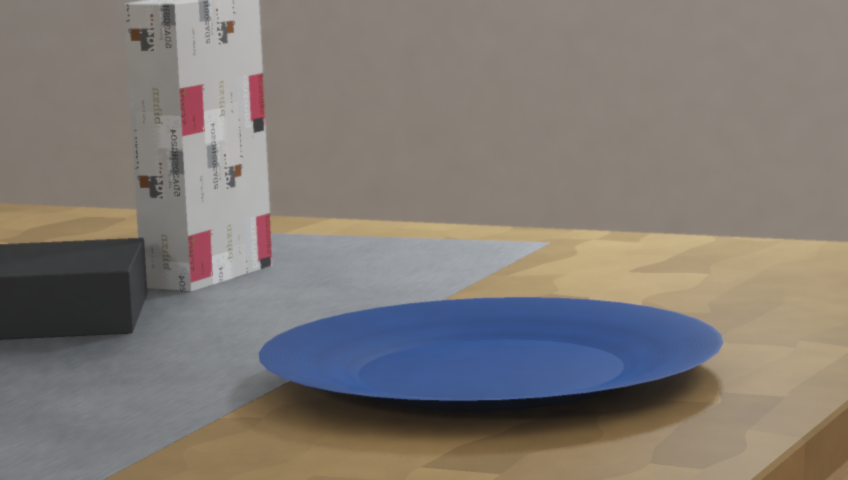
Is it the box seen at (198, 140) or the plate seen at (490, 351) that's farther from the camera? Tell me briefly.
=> The box.
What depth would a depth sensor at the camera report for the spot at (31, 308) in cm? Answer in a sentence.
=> The spot at (31, 308) sits about 127.2 centimeters away.
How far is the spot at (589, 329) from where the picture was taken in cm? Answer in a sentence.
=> The depth is 120.0 centimeters.
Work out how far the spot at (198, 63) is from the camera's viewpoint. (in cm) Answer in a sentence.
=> It's 138.6 centimeters away.
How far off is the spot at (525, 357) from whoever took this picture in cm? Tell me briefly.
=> 116.2 centimeters or so.
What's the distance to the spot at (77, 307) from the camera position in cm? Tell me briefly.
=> 127.3 centimeters from the camera.
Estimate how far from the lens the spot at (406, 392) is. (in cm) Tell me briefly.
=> Depth: 109.6 centimeters.
